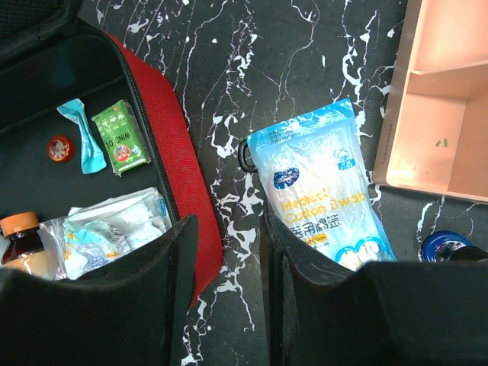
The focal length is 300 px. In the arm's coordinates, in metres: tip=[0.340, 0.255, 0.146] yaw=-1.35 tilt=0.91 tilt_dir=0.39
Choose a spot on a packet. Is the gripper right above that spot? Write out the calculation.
Packet: at (307, 159)
Going straight down, the gripper lands at: (262, 205)
Gap right in the image ≈ 0.040 m
Gap up in the image ≈ 0.040 m
Image right, in the arm's axes = (cos(yaw), sin(yaw)) = (cos(-1.35), sin(-1.35)) = (0.219, -0.976)
Image up, in the arm's axes = (-sin(yaw), cos(yaw)) = (0.976, 0.219)
Move = gap right · image right + gap up · image up = 0.040 · (0.219, -0.976) + 0.040 · (0.976, 0.219) = (0.048, -0.030) m
New position = tip + move = (0.340, 0.255) + (0.048, -0.030) = (0.388, 0.225) m
Length of the move = √(0.048² + (-0.030)²) = 0.057 m
Lined up (within 0.02 m)? 0.057 ≥ 0.02, so no
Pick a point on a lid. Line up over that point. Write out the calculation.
Lid: at (23, 221)
Going straight down, the gripper lands at: (262, 205)
Gap right in the image ≈ -0.215 m
Gap up in the image ≈ -0.014 m
Image right, in the arm's axes = (cos(yaw), sin(yaw)) = (cos(-1.35), sin(-1.35)) = (0.219, -0.976)
Image up, in the arm's axes = (-sin(yaw), cos(yaw)) = (0.976, 0.219)
Move = gap right · image right + gap up · image up = -0.215 · (0.219, -0.976) + (-0.014) · (0.976, 0.219) = (-0.061, 0.207) m
New position = tip + move = (0.340, 0.255) + (-0.061, 0.207) = (0.279, 0.462) m
Length of the move = √((-0.061)² + 0.207²) = 0.216 m
Lined up before moving (within 0.02 m)? 0.216 ≥ 0.02, so no
